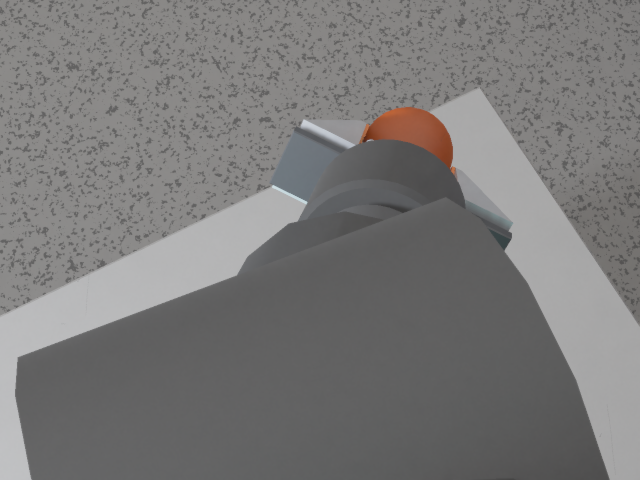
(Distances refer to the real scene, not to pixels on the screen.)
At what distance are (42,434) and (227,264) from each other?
0.519 meters

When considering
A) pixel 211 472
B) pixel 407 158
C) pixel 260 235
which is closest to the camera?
pixel 211 472

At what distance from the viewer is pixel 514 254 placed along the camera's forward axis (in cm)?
73.6

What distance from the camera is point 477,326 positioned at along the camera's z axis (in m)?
0.219

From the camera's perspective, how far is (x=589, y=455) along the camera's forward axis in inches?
8.50

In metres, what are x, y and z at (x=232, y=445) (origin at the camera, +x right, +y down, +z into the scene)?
(-0.017, 0.040, 0.209)

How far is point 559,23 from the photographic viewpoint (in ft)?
5.050

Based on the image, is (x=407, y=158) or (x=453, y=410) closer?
(x=453, y=410)

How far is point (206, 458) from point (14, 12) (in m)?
1.447

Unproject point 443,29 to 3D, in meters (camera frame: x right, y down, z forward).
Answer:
(0.176, -0.300, 1.535)

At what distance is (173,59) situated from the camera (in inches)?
59.68

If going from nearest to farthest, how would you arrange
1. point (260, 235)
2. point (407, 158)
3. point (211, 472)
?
1. point (211, 472)
2. point (407, 158)
3. point (260, 235)

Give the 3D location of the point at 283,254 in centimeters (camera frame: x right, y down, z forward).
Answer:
(-1.0, 0.4, 28.6)

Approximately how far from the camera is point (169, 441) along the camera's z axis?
8.25 inches

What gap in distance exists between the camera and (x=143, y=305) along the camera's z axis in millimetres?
721

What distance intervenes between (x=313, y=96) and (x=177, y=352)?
50.78 inches

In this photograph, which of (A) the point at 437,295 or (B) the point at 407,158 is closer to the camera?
(A) the point at 437,295

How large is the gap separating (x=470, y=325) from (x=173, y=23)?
54.34 inches

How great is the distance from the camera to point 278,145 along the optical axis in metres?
1.465

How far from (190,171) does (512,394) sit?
1261 millimetres

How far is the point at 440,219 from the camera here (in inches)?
9.63

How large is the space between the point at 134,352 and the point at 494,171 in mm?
562
